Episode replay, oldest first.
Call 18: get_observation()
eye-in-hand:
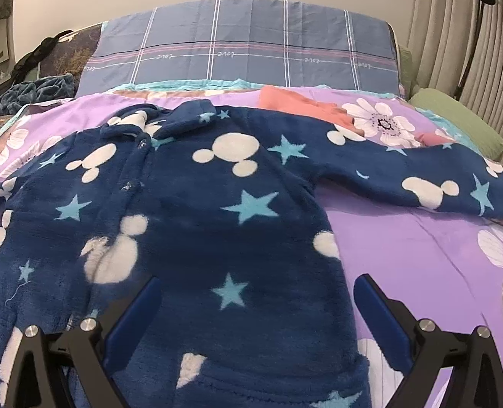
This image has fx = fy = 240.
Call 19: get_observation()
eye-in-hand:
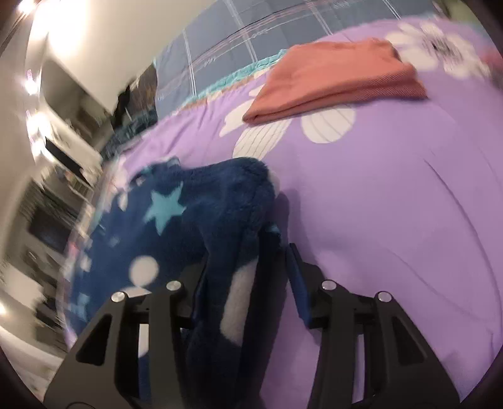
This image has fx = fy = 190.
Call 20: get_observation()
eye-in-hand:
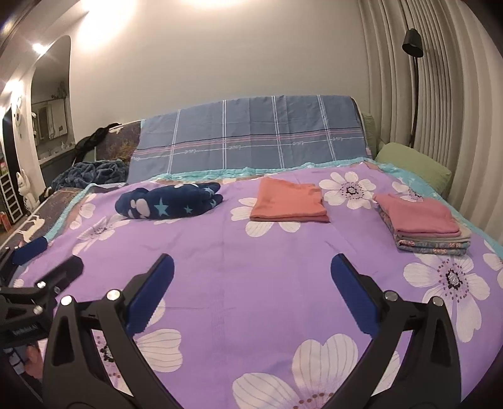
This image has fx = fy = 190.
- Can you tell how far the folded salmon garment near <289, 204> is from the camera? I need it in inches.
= 20
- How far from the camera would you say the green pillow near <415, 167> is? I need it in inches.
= 28
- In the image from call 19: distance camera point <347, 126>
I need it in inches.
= 5
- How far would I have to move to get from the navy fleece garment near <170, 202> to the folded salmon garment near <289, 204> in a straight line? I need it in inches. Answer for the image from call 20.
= 14
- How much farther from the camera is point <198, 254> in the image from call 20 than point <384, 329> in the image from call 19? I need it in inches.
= 13
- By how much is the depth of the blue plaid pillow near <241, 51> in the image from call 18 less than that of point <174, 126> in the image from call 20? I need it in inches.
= 11
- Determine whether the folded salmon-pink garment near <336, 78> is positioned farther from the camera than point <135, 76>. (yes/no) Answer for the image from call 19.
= No.
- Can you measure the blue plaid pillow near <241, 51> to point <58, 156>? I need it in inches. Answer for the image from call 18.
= 32
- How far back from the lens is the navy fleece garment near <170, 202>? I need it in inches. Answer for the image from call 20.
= 22
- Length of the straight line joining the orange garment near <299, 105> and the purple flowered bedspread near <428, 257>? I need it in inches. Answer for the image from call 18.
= 16
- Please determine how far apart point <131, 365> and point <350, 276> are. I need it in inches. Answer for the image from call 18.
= 7
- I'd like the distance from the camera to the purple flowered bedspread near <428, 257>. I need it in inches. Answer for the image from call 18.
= 7
